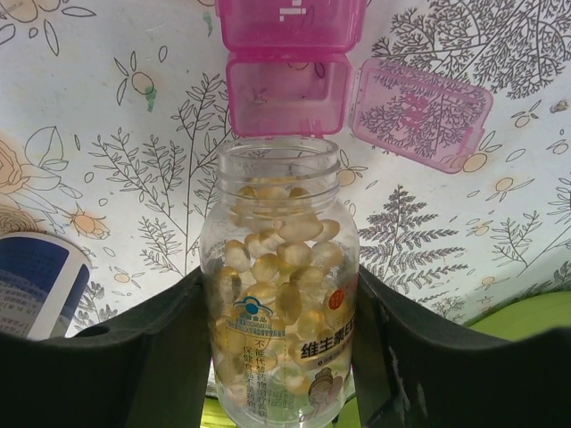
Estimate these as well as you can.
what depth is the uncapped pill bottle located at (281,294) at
Around 0.095 m.

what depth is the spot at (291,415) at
Around 0.110 m.

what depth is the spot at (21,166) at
Around 0.154 m.

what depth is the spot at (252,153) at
Around 0.096 m.

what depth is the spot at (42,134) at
Around 0.143 m.

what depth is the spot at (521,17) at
Around 0.117 m.

